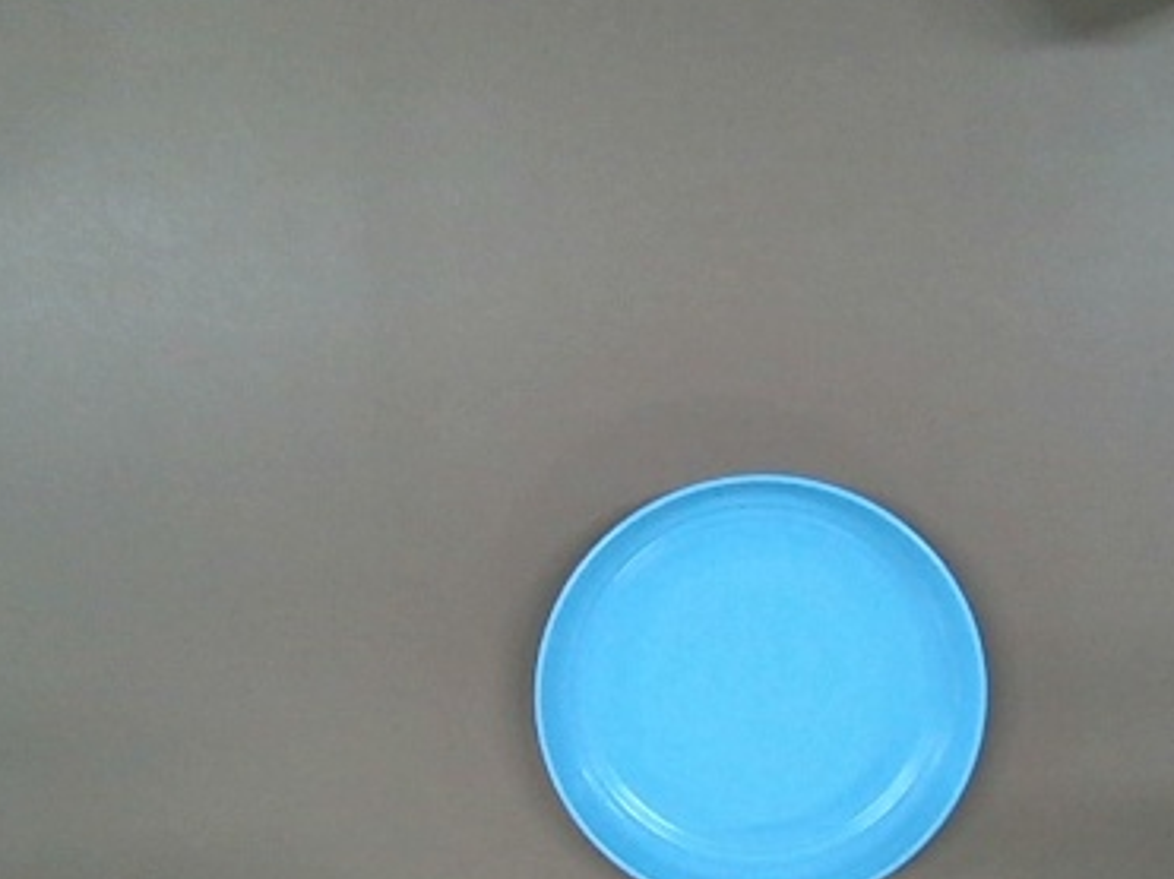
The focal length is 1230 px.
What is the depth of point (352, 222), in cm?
53.0
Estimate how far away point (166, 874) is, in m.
0.581
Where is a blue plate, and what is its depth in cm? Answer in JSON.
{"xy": [764, 665], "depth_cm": 55.5}
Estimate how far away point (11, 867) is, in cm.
58.2
